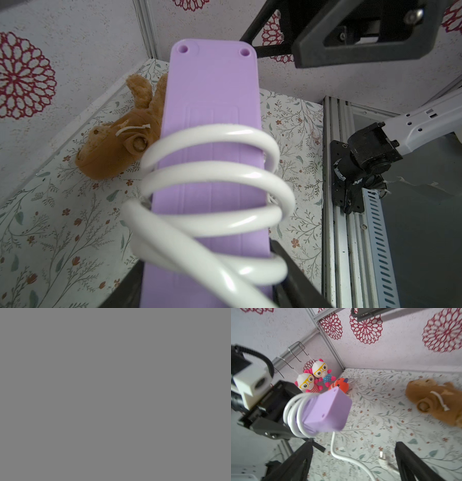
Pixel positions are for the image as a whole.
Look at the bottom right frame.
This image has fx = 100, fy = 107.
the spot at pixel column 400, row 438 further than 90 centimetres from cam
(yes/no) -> No
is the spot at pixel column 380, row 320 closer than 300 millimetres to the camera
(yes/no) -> No
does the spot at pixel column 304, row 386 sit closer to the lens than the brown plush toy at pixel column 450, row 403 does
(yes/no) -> No
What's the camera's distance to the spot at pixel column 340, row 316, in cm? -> 58.4 centimetres
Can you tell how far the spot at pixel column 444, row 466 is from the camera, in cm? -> 26.9 centimetres
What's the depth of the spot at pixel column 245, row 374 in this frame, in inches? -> 5.6 inches
